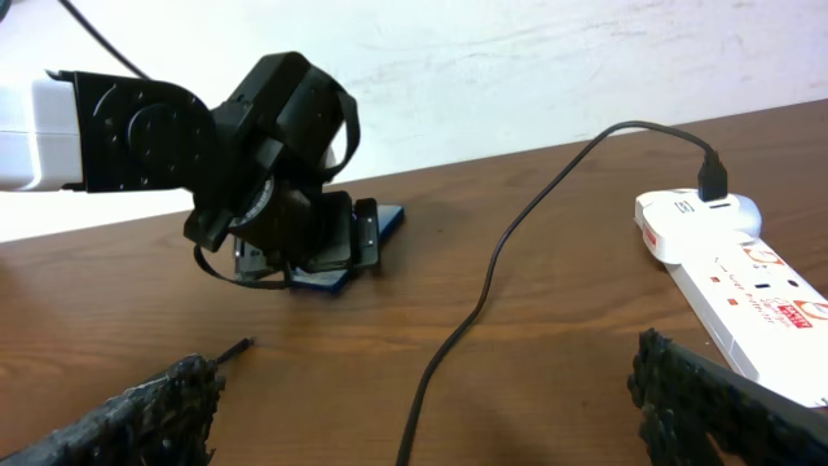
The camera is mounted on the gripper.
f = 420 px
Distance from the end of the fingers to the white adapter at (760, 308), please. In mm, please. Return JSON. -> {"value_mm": 256}
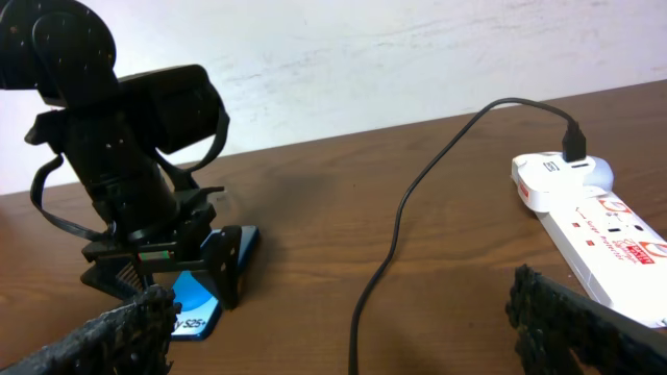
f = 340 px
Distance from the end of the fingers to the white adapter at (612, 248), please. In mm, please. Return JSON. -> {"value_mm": 257}
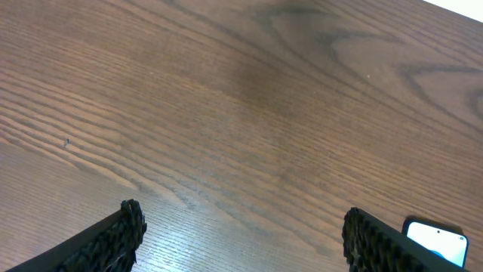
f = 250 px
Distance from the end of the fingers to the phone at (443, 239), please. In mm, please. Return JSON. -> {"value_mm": 316}
